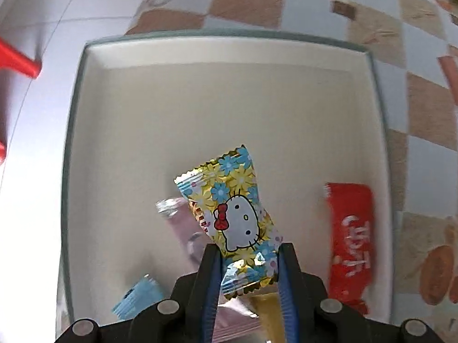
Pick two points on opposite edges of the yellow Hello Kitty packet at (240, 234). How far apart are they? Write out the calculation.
Real size: about 5.8 cm
Edges: (209, 161), (262, 286)
Size in pixels = sqrt((262 - 209)^2 + (286 - 161)^2) = 136 px
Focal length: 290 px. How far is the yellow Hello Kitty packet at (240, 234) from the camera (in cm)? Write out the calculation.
Depth = focal length * real size / size in pixels = 290 * 5.8 / 136 = 12.4 cm
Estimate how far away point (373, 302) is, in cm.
17.3
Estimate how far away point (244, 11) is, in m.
0.216
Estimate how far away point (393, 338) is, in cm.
6.4
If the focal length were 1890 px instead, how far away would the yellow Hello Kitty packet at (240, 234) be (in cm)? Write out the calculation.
Depth = focal length * real size / size in pixels = 1890 * 5.8 / 136 = 80.6 cm
